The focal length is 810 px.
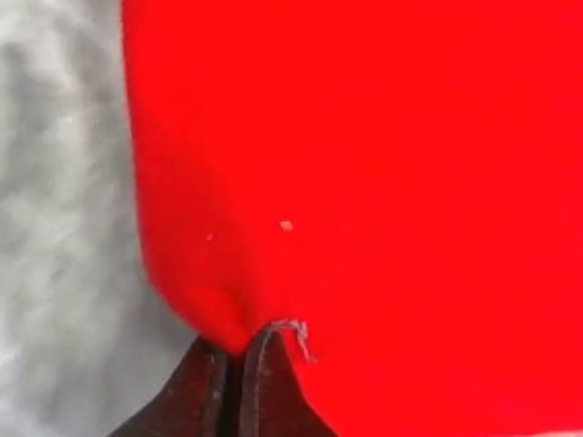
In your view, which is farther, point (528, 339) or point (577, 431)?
point (577, 431)

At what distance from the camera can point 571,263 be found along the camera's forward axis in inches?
6.84

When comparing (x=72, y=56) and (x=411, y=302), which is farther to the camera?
(x=411, y=302)

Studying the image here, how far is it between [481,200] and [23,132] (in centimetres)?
8.9

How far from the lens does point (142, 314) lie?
0.17 metres

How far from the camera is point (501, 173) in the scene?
162mm

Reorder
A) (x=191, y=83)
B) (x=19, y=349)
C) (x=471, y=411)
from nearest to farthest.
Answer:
(x=191, y=83)
(x=19, y=349)
(x=471, y=411)

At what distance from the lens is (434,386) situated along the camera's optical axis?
0.585 feet

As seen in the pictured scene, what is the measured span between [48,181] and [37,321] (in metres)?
0.03

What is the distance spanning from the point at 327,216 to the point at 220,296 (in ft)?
0.09

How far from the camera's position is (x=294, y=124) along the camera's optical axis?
0.486 ft

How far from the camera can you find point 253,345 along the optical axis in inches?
5.27

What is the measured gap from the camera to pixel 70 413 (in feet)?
0.56

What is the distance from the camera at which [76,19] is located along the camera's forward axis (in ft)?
0.47

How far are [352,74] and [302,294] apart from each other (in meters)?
0.04

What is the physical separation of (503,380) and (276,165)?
0.08 meters

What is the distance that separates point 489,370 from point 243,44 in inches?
3.59

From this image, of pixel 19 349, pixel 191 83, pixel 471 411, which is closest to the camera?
pixel 191 83

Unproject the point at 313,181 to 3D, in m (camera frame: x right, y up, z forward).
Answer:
(0.004, 0.007, 0.153)

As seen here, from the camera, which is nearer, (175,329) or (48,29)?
(48,29)

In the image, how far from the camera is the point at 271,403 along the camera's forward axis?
105mm

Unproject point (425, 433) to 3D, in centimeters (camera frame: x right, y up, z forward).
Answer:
(3.2, -5.1, 19.0)

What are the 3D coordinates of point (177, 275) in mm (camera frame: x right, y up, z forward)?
(-22, -11, 157)
